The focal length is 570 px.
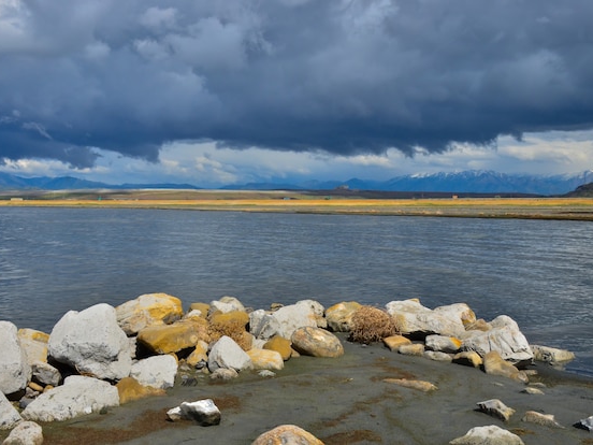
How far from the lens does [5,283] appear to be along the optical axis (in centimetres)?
3498

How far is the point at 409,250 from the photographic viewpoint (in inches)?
2206

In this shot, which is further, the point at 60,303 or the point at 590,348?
the point at 60,303

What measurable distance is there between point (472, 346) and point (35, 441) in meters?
13.1

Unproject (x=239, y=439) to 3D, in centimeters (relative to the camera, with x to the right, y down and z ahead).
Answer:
(-117, 441, 1164)

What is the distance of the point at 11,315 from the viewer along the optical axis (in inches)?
999

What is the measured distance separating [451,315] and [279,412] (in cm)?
1080

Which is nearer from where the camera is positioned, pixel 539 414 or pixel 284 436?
pixel 284 436

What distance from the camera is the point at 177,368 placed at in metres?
16.5

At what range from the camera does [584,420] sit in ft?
40.7

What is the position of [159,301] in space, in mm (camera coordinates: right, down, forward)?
(-5195, 2998, 21618)

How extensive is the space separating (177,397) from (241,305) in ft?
32.5

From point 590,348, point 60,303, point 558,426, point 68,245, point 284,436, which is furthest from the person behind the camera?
point 68,245

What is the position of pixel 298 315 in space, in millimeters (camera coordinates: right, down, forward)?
(56, 3317, 20410)

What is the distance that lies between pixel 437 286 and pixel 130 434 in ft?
85.6

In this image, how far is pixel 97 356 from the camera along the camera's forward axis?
15169mm

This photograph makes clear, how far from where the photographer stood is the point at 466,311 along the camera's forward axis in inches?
911

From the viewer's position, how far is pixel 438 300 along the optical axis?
99.4 feet

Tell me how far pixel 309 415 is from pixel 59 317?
16121 mm

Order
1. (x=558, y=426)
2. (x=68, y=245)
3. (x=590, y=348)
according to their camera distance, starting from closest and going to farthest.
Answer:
(x=558, y=426) → (x=590, y=348) → (x=68, y=245)

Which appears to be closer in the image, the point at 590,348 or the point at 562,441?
the point at 562,441

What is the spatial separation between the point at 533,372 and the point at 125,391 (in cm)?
1184

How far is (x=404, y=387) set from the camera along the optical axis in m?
15.2
